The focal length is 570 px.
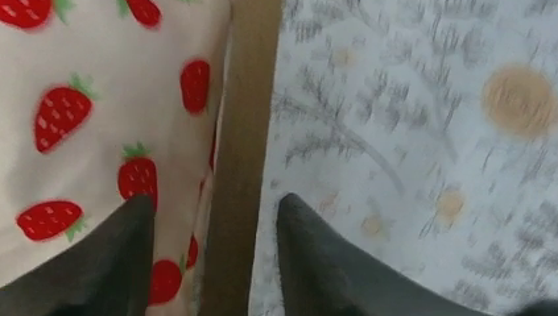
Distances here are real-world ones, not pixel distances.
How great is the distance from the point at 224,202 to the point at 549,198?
0.726ft

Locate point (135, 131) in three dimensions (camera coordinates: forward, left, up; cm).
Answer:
(14.2, 3.7, 0.7)

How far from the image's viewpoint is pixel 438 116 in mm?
307

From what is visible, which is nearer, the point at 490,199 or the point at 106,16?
the point at 106,16

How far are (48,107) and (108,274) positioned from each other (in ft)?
0.158

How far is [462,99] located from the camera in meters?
0.309

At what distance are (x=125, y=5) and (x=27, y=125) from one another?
0.126ft

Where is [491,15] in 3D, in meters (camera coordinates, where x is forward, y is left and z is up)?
(0.315, -0.112, 0.077)

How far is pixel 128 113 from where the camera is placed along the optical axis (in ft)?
0.456

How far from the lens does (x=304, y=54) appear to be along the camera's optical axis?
30.3 cm

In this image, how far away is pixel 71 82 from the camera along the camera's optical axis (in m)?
0.127

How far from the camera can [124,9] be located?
135 mm

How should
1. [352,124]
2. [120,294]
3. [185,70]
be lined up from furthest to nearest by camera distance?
1. [352,124]
2. [185,70]
3. [120,294]

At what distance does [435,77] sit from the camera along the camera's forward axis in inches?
12.16

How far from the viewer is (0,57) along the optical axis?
11.5 centimetres

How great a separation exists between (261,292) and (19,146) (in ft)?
0.609

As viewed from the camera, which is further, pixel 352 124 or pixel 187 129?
pixel 352 124

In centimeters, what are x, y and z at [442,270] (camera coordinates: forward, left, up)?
(29.8, -8.1, -5.6)

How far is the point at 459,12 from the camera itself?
314 millimetres

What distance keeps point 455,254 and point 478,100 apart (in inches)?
3.18

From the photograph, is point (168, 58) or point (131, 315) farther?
point (168, 58)

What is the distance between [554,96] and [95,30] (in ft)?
0.862

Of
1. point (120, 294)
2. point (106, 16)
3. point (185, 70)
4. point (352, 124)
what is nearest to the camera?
point (120, 294)
